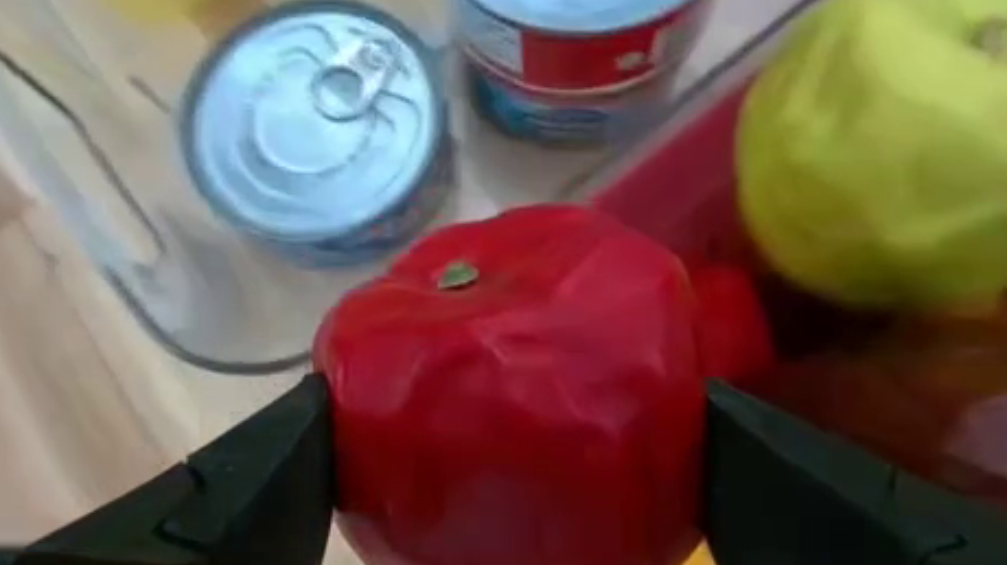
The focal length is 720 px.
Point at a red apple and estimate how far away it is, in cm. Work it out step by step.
Position in the image: (508, 401)
Edge pixels: (333, 426), (701, 413)
Apparent size = √((701 − 333)² + (426 − 413)²) = 368 px
True size ≈ 4.8 cm
Distance = focal length × true size / apparent size = 720 × 4.8 / 368 = 9.4 cm
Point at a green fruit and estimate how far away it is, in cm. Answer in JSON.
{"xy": [940, 128], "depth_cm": 13.2}
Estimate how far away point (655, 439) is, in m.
0.089
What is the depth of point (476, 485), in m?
0.088
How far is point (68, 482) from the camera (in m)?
0.243
